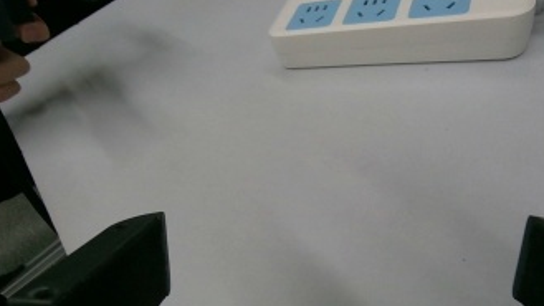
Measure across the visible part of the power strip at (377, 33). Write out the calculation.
Physical span ≈ 16.2 cm
Edge pixels: (270, 33), (529, 33)
Apparent span = 529 − 270 = 259 px
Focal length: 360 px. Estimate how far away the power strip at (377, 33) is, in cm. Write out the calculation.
Distance = focal length × physical span / apparent span = 360 × 16.2 / 259 = 22.5 cm
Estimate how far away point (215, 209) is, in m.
0.217
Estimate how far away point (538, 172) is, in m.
0.168
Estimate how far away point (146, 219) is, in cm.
8.4
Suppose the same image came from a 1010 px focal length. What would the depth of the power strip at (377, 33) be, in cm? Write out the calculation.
Distance = focal length × physical span / apparent span = 1010 × 16.2 / 259 = 63.2 cm
